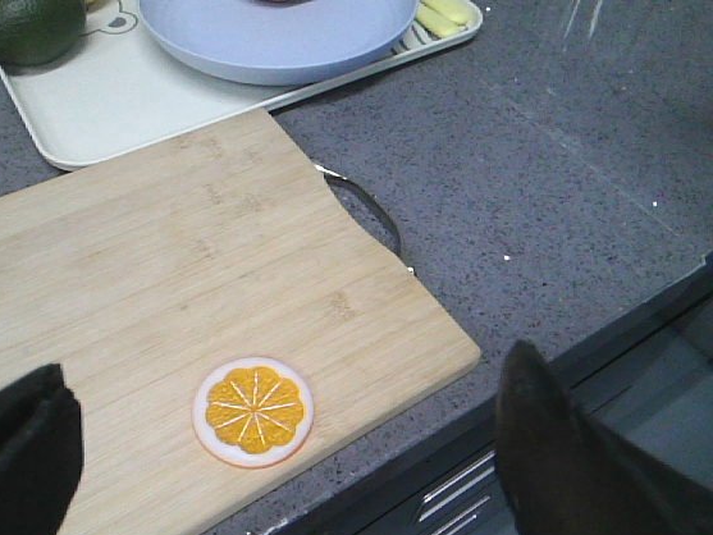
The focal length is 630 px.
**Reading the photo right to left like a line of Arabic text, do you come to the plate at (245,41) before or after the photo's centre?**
After.

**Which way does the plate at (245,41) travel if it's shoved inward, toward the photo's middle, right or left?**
Right.

